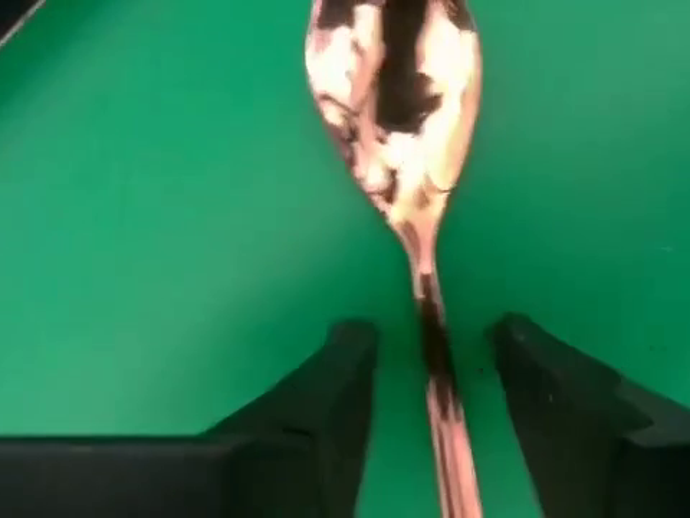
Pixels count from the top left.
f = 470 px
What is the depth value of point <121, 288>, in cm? around 10.6 cm
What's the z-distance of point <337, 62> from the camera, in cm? around 8.9 cm
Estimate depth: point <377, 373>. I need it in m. around 0.099 m
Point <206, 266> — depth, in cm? around 10.3 cm
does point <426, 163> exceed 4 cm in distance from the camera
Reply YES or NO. YES
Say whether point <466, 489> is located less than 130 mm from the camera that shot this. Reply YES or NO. YES
